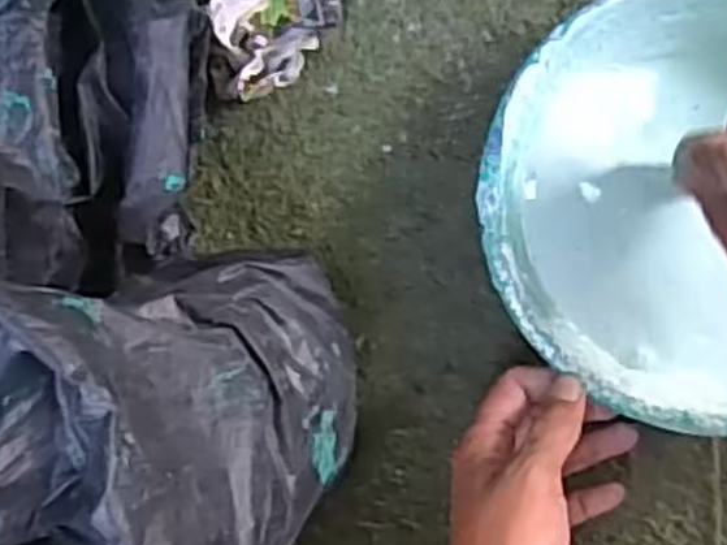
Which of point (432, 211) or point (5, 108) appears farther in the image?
point (432, 211)

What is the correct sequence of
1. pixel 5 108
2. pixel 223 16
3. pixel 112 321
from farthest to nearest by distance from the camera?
pixel 223 16
pixel 5 108
pixel 112 321

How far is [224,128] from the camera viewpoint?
0.522m

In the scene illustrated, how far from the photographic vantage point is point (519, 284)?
445 millimetres

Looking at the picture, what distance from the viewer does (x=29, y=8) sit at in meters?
0.307

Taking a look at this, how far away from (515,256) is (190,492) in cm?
19.8

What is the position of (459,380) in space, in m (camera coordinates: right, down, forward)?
(0.048, 0.055, 0.506)

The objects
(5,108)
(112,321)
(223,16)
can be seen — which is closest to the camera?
(112,321)

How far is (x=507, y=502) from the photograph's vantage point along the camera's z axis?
0.389 metres

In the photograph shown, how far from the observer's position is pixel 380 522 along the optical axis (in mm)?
503

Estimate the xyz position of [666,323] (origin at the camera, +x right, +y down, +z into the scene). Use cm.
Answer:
(13.8, 2.3, 46.2)

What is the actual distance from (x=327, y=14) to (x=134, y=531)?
1.007 feet

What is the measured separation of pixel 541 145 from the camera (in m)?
0.464

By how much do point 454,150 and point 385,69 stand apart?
5.4cm

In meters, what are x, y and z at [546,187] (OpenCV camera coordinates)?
(0.084, -0.039, 0.464)

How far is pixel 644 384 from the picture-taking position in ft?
1.456

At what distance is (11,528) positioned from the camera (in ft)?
0.997

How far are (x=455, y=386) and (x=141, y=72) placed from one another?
0.220 meters

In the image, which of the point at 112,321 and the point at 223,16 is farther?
the point at 223,16

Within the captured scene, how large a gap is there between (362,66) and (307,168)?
0.059 metres

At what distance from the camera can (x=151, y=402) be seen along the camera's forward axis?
13.01 inches

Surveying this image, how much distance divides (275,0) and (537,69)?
0.464 ft
